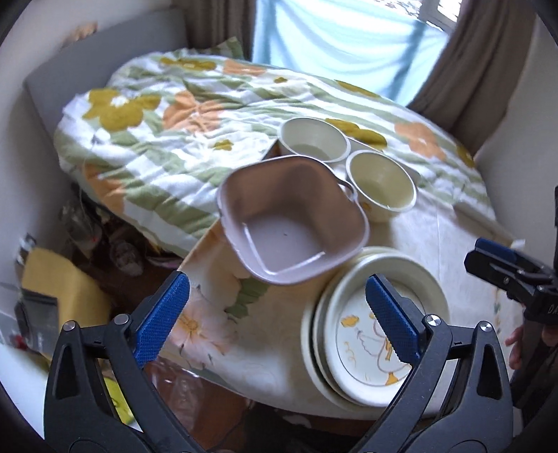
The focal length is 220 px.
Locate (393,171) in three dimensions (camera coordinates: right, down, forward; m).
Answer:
(0.186, -0.087, 0.307)

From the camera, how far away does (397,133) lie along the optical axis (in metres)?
0.80

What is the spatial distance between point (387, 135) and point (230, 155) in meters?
0.64

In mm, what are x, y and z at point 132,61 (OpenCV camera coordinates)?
(-700, -769, 616)

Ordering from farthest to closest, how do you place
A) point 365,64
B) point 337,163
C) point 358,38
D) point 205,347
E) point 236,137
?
point 365,64 > point 358,38 > point 236,137 > point 337,163 > point 205,347

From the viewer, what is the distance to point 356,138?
71.5 cm

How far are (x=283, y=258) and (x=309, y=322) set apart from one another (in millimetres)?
92

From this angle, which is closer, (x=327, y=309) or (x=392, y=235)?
(x=327, y=309)

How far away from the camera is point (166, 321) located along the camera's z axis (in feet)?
0.27

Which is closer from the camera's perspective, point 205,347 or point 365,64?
point 205,347

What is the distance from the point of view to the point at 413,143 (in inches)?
30.62

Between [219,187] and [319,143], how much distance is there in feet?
0.68

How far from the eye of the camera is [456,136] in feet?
3.25

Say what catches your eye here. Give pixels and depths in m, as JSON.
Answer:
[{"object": "duck plate", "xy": [369, 335], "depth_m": 0.217}, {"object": "pink dish", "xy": [288, 227], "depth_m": 0.293}]

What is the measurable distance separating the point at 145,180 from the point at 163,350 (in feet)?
1.61

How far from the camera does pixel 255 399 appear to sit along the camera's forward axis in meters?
0.18

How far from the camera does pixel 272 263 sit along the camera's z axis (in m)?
0.26

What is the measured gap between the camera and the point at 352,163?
0.972 feet
